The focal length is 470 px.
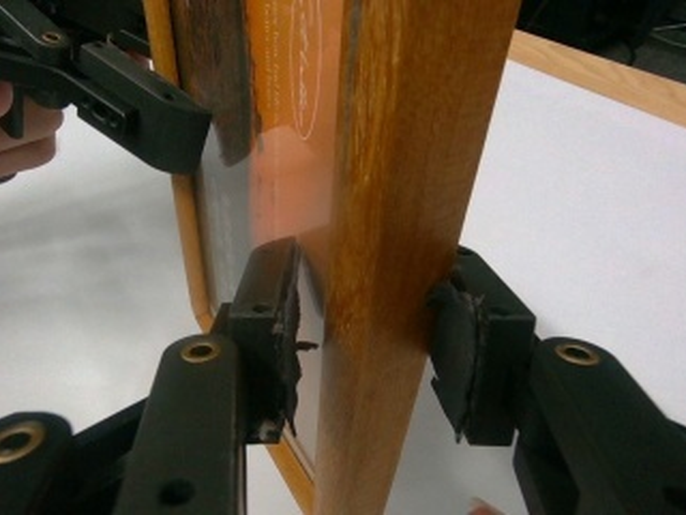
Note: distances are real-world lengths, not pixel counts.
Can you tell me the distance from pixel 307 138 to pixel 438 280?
0.111 ft

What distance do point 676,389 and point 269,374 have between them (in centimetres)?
19.9

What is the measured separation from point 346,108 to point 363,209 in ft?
0.048

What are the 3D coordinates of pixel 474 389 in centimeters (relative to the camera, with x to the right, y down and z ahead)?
(2.1, 2.1, 7.6)

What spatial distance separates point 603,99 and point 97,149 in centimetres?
38.3

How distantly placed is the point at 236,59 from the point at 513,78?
33.4 centimetres

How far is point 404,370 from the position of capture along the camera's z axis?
92 mm

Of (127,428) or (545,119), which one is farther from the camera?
(545,119)

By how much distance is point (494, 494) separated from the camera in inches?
6.98

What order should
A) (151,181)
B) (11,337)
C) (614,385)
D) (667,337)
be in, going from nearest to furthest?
(614,385), (667,337), (11,337), (151,181)

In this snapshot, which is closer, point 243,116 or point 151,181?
point 243,116

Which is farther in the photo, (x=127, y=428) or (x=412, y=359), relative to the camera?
(x=412, y=359)

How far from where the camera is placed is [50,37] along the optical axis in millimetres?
120

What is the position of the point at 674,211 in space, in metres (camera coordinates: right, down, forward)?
(0.182, -0.025, 0.266)

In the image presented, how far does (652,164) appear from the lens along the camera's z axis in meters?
0.294

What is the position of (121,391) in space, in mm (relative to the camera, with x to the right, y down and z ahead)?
(-106, 64, 215)

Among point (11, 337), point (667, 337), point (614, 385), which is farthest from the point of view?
point (11, 337)

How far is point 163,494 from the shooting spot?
45 millimetres

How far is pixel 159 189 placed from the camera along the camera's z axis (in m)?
0.317

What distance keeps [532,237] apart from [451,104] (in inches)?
8.49

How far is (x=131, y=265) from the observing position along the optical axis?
10.66 inches

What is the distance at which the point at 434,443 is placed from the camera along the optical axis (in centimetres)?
19.1

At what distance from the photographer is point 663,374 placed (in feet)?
0.670
